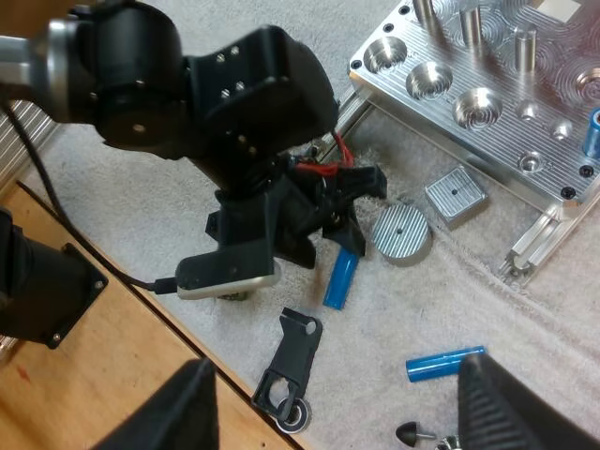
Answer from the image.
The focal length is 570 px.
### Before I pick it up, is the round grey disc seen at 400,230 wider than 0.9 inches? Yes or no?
yes

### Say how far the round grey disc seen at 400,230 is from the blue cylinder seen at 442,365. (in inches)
4.7

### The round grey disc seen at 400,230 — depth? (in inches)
19.8

